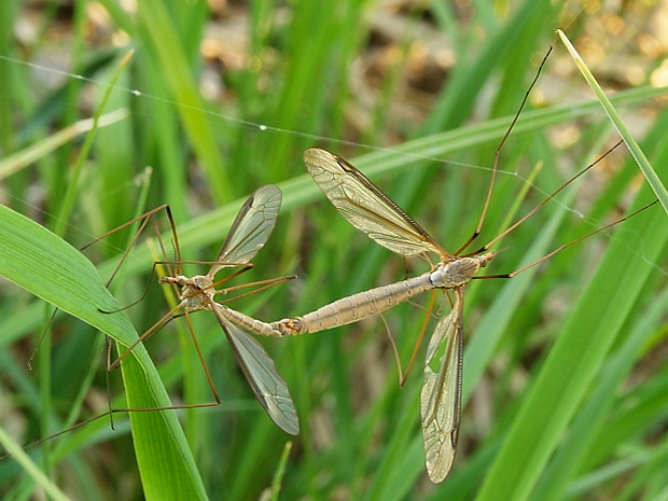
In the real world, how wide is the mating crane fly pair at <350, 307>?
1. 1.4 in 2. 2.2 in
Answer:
1. 1.4 in
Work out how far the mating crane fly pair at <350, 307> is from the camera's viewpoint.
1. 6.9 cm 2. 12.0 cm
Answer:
2. 12.0 cm
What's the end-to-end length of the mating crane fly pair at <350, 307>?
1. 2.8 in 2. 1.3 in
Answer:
1. 2.8 in
